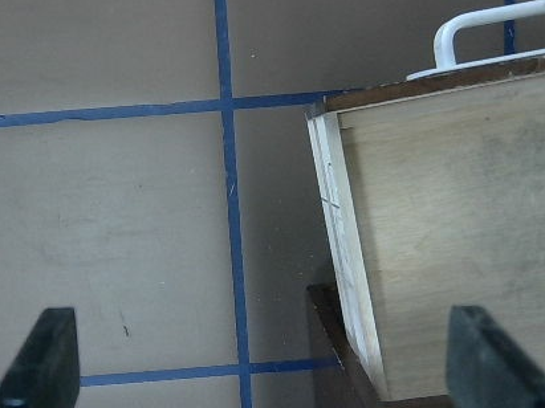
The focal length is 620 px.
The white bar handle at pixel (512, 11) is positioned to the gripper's right.
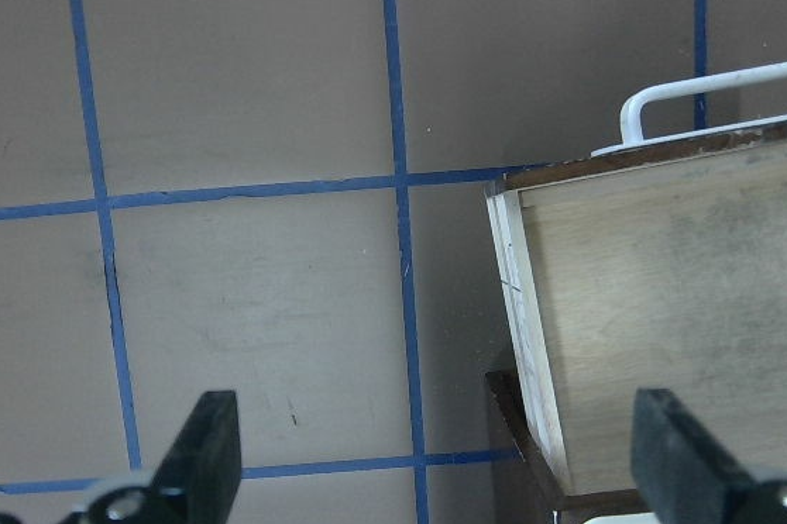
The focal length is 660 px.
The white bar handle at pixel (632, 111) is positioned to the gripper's right.
